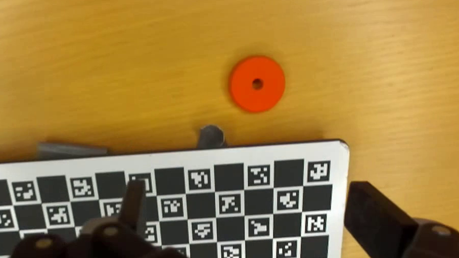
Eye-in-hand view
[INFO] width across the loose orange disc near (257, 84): 3.6 centimeters.
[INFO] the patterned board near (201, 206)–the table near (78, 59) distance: 13.1 centimeters.
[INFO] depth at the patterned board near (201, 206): 26.1 centimeters.
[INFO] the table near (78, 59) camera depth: 25.3 centimeters.
